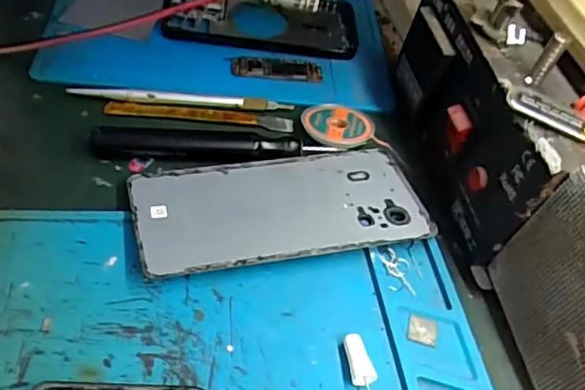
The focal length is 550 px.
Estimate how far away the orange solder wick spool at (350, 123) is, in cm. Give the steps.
Edges: (300, 114), (389, 147)
Real span ≈ 5.9 cm
Span in the image = √((389 - 300)² + (147 - 114)²) = 95 px
Depth = focal length · real span / span in the image = 550 · 5.9 / 95 = 34.2 cm
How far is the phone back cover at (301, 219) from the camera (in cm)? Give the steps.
Edges: (134, 235), (418, 196)
Real span ≈ 15.8 cm
Span in the image = √((418 - 134)² + (235 - 196)²) = 287 px
Depth = focal length · real span / span in the image = 550 · 15.8 / 287 = 30.3 cm
